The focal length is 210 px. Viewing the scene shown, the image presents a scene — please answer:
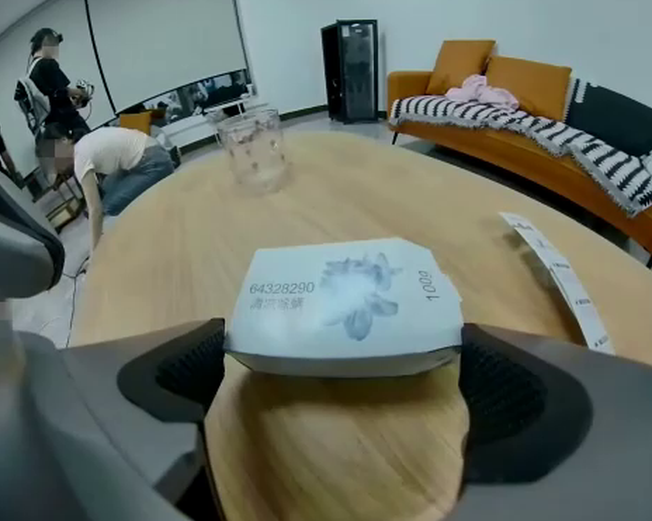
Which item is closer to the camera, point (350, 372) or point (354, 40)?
point (350, 372)

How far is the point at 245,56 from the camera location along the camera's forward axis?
1.886 metres

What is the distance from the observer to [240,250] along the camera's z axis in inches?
7.61

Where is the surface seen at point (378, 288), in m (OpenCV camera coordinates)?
(0.025, 0.014, 0.101)

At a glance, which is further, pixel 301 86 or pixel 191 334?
pixel 301 86

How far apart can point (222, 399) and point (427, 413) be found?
111 mm

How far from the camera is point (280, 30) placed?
1.665 metres

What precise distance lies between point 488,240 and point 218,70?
10.620 ft

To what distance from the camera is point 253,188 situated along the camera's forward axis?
27.2 cm

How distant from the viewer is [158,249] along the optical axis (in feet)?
0.708

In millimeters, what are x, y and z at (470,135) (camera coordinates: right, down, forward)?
(699, -587, 780)

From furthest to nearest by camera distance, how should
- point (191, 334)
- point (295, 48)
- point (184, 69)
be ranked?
point (295, 48) > point (184, 69) > point (191, 334)

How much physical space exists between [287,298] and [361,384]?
0.202 feet

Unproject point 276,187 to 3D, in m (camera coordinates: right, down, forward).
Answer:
(-0.067, -0.094, 0.265)

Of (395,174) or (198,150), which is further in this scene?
(198,150)

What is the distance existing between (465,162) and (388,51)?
1.445m

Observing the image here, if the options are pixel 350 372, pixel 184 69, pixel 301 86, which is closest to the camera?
pixel 350 372

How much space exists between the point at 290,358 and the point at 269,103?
311.9cm

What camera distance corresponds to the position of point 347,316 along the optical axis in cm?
9.6

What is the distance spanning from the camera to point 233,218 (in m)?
0.231

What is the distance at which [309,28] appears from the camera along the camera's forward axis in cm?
174.4

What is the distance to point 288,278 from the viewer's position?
112 mm

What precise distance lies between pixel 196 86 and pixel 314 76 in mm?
1567
